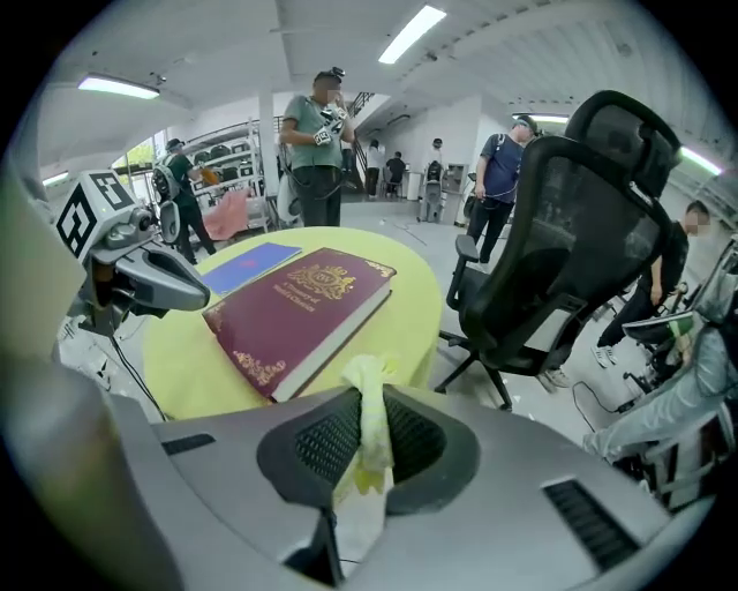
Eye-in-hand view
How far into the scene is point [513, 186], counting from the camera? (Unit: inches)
49.4 in.
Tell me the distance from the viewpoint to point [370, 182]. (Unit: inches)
172.6 in.
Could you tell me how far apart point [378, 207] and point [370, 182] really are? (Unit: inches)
50.0 in.
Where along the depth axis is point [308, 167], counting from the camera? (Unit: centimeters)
101.4 cm.
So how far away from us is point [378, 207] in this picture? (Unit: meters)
3.815 m.
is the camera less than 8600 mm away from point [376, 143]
Yes.
